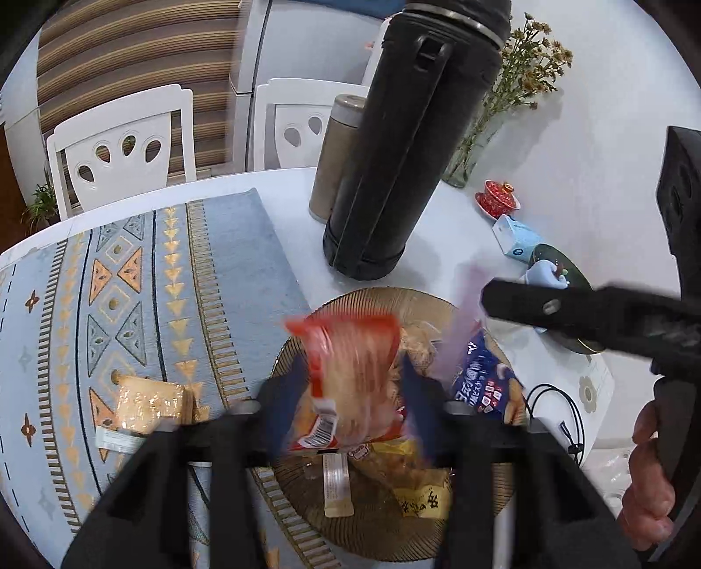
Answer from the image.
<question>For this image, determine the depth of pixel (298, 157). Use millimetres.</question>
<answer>about 578 millimetres</answer>
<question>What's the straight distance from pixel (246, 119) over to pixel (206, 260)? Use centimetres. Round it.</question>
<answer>about 82 centimetres</answer>
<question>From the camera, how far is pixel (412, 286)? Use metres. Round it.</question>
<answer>about 0.40 metres</answer>
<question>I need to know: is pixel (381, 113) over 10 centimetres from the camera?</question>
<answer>yes</answer>
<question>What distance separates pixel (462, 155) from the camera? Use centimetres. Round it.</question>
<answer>about 61 centimetres</answer>
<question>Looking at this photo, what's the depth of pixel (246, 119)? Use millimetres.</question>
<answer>about 827 millimetres</answer>
